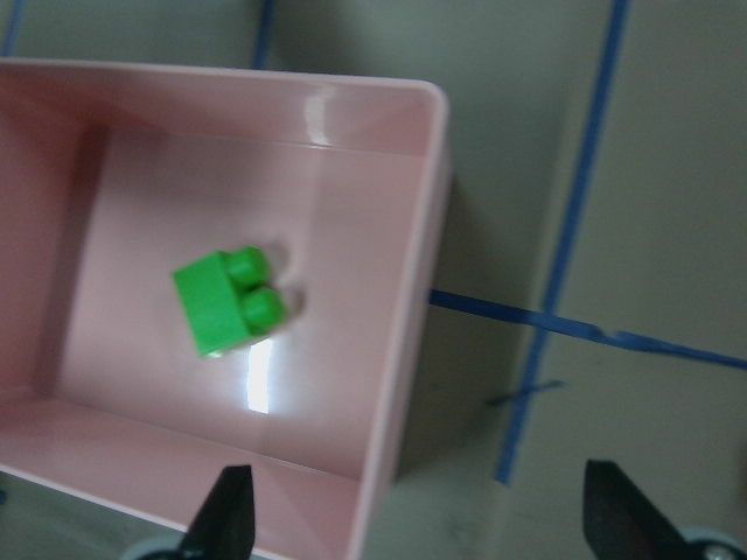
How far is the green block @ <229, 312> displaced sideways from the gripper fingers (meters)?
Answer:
left: 0.107 meters
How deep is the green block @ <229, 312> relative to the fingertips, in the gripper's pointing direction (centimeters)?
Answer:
around 19.3 centimeters
